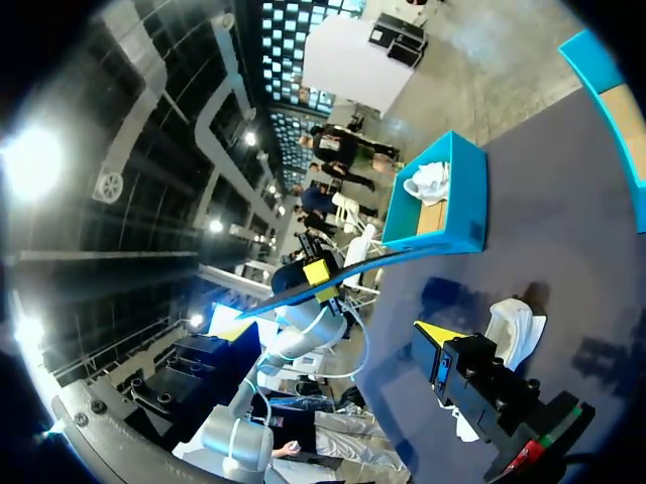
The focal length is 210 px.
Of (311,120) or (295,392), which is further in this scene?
(311,120)

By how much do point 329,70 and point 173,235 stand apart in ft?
19.264

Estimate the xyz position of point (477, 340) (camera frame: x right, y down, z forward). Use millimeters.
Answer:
(59, 39, 68)

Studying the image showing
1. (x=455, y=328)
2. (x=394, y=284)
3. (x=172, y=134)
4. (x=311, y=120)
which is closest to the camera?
(x=455, y=328)

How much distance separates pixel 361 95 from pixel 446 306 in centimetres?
611.6

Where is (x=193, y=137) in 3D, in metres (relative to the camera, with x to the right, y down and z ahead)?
(-3.377, -2.599, 3.662)

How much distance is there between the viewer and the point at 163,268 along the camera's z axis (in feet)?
13.128

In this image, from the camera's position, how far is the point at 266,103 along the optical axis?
5.726 meters

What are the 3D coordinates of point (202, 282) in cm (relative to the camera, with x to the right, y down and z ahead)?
(-418.6, 109.2, 561.7)

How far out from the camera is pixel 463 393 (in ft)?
0.181

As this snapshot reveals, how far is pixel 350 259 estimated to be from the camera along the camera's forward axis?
181.4cm

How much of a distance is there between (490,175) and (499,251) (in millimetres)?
221

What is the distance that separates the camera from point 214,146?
14.996 ft

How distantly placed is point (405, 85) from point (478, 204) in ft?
18.447

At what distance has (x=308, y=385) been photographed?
329.6 centimetres

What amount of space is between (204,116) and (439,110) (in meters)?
4.976

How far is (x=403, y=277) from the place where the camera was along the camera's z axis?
81.7cm

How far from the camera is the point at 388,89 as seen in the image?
4320 mm

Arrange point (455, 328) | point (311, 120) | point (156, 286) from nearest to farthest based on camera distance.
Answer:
point (455, 328)
point (156, 286)
point (311, 120)

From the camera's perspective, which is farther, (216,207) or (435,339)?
(216,207)

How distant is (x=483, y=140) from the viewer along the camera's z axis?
4.524 ft

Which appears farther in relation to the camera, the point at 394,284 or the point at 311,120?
the point at 311,120

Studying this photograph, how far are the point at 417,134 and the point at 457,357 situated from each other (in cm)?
362.2
